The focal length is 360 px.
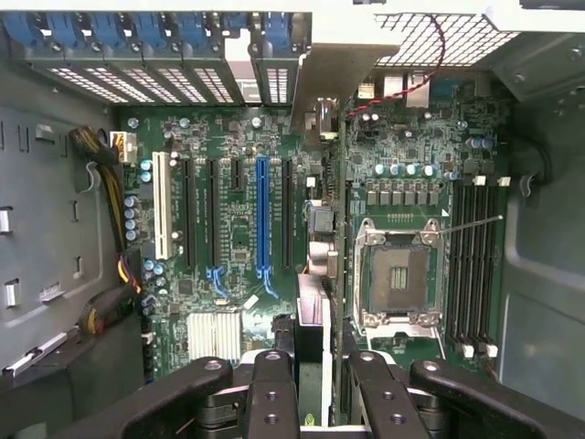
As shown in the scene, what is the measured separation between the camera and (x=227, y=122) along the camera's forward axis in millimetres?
294

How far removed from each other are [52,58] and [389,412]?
0.722 feet

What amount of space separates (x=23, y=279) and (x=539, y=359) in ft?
1.144

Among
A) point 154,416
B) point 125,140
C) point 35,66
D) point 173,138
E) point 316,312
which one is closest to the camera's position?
point 154,416

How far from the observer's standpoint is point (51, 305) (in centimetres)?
21.6

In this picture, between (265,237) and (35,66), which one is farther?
(265,237)

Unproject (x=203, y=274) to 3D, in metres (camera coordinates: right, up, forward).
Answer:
(-0.075, -0.043, 0.305)

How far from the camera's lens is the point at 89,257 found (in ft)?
0.852

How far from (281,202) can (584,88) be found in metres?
0.212

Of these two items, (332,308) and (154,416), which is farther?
(332,308)

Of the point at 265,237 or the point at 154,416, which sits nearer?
the point at 154,416

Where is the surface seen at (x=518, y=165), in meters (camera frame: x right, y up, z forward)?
(0.185, 0.048, 0.291)

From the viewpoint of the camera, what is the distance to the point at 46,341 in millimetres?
210

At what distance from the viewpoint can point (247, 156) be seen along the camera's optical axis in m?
0.296

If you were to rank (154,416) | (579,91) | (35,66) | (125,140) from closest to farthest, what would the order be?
(154,416), (35,66), (579,91), (125,140)

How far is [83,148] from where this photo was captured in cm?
22.6

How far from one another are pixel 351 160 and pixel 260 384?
0.774 feet

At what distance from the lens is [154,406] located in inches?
3.20

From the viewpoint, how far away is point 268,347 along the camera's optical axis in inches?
12.27

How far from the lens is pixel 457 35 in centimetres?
20.0

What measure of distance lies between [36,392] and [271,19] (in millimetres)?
218

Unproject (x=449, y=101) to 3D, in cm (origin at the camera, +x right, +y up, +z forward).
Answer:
(13.0, 10.1, 29.5)

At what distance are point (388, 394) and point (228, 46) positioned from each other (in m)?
0.176
